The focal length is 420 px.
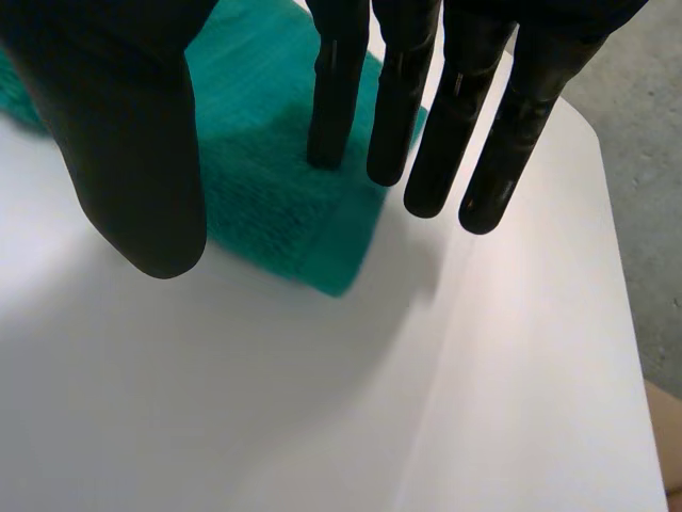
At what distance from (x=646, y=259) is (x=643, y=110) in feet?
0.789

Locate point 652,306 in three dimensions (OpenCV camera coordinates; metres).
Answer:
(0.527, 0.090, 0.694)

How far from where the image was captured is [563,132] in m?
0.465

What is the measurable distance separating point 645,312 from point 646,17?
1.514 feet

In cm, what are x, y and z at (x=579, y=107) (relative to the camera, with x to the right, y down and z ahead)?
(33.1, -19.9, 56.9)

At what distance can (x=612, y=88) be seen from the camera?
1.781 ft

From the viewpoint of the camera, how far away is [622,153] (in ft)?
1.904

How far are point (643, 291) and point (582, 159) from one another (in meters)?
0.381

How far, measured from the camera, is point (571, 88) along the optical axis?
1.835ft

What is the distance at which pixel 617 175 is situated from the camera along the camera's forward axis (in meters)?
0.600

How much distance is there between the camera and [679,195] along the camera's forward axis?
22.93 inches

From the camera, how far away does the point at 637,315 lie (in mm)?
713

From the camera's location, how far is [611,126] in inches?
22.34

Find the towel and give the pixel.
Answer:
(277,204)
